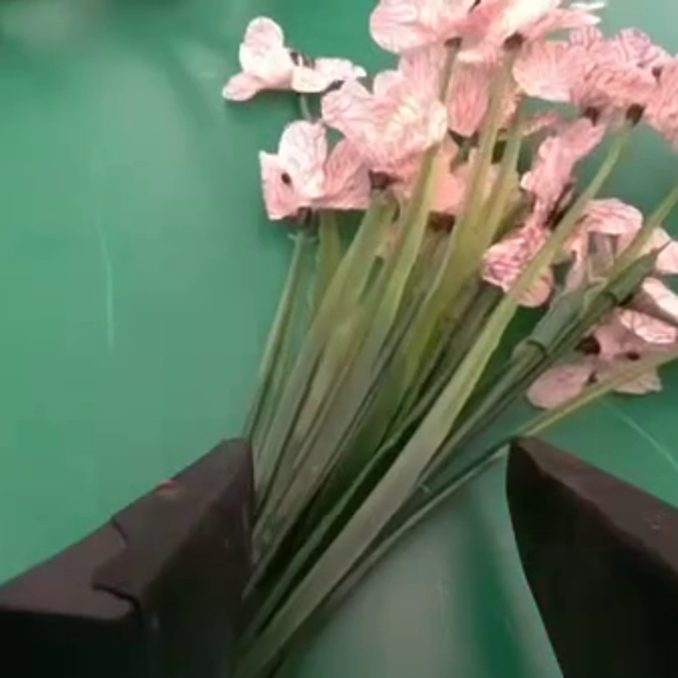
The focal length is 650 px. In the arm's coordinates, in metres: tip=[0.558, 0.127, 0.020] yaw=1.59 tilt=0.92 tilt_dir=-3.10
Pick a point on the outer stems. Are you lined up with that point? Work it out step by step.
Outer stems: at (272, 501)
Spot straight below the gripper: (381, 487)
Error right in the image ~ -0.020 m
Error up in the image ~ -0.003 m
Image right, in the arm's axes = (cos(yaw), sin(yaw)) = (cos(1.59), sin(1.59)) = (-0.019, 1.000)
Image up, in the arm's axes = (-sin(yaw), cos(yaw)) = (-1.000, -0.019)
Move = error right * image right + error up * image up = -0.020 * (-0.019, 1.000) + (-0.003) * (-1.000, -0.019) = (0.003, -0.020) m
New position = tip + move = (0.558, 0.127) + (0.003, -0.020) = (0.561, 0.107) m
Distance to move = sqrt(0.003**2 + (-0.020)**2) = 0.02022 m
Lined up (within 0.02 m)? 0.02022 >= 0.02, so no
